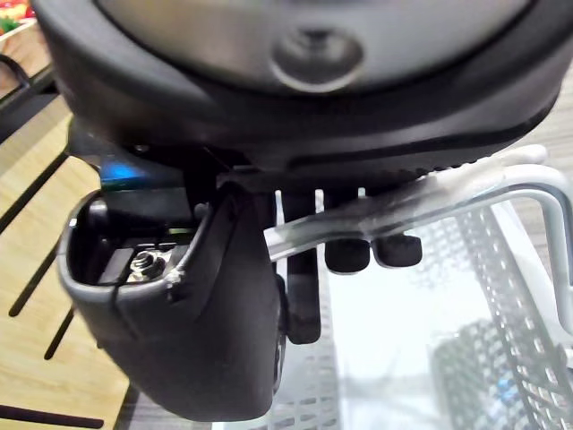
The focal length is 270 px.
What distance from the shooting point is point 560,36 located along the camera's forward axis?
0.130ft

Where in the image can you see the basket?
(528, 304)

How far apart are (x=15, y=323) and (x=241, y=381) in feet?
1.82

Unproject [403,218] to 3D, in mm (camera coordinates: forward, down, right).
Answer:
(99, 0, 41)

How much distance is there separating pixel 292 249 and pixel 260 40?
7.6cm

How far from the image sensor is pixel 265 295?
3.03 inches

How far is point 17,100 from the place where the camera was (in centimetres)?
43.8

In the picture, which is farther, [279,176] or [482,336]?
[482,336]

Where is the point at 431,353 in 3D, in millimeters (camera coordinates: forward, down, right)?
(286, 142, 148)

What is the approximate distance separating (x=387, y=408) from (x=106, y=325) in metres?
0.34

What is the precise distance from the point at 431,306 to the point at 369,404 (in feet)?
0.44

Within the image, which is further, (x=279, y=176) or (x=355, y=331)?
(x=355, y=331)

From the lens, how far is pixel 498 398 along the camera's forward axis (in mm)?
268

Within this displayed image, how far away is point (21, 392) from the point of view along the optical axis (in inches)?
16.07

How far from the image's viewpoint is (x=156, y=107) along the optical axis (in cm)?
4.5

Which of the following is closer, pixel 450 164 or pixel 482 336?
pixel 450 164

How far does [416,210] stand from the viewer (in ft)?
0.32

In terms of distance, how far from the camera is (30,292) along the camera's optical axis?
17.29 inches
